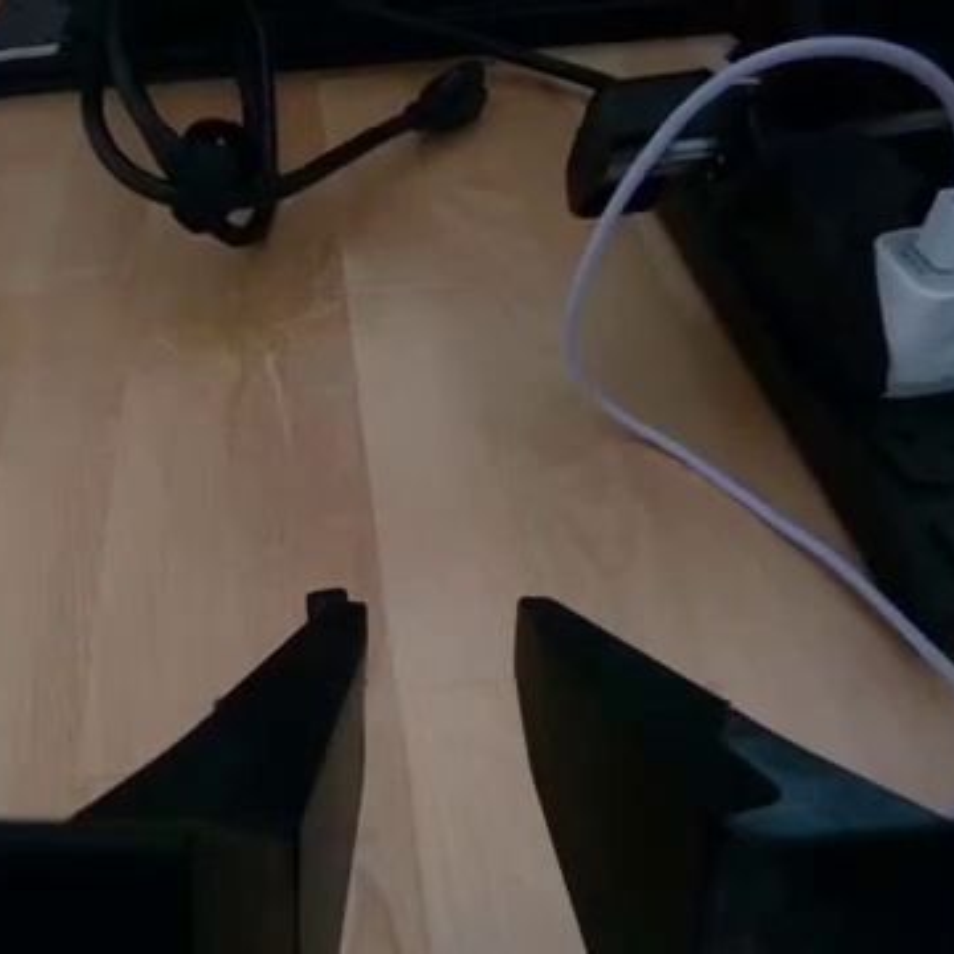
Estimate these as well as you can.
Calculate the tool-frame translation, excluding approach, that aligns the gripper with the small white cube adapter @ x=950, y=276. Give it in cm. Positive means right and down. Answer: [15.5, -2.9]
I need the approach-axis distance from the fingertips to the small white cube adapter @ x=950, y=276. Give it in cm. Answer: 14.5
